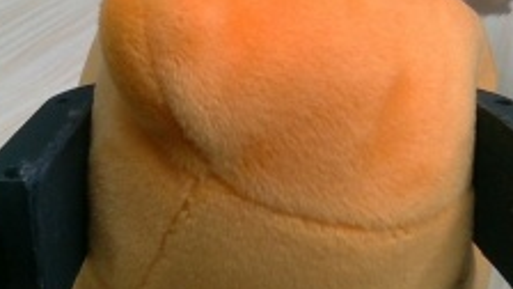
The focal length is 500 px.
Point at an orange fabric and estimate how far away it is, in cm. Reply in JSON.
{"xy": [285, 129], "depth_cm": 6.5}
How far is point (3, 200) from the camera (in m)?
0.065
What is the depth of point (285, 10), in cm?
6.7
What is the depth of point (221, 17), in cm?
6.6
